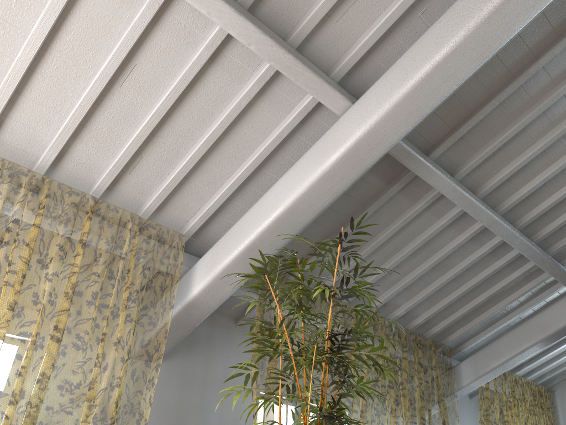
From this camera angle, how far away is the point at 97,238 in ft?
32.7

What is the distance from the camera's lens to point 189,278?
419cm

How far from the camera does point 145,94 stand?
3370mm

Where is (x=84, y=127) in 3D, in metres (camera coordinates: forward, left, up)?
(3.44, 1.39, 0.60)

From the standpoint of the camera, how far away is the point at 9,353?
9154mm

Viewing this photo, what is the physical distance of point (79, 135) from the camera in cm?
348

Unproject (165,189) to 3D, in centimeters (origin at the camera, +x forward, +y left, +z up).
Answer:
(388, 93, 18)

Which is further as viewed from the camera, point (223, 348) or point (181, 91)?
point (223, 348)

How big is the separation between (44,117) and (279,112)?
1.64 metres

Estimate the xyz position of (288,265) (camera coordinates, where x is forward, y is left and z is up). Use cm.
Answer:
(321, -4, -35)

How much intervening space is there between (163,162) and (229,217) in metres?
0.82

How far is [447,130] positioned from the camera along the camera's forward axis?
13.7ft

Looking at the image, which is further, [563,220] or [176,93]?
[563,220]

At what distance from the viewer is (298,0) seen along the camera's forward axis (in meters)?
3.16

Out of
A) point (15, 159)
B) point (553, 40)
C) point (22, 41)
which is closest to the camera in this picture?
point (22, 41)

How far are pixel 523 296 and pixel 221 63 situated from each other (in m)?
5.15

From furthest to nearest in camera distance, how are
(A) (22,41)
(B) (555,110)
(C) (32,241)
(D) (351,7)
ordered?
1. (C) (32,241)
2. (B) (555,110)
3. (D) (351,7)
4. (A) (22,41)

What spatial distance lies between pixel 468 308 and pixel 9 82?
218 inches

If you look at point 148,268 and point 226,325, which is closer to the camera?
point 226,325

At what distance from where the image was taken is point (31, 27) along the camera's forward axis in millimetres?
2928

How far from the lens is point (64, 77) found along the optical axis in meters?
3.17

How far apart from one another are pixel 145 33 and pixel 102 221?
7681mm

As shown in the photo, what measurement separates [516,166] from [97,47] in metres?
3.72
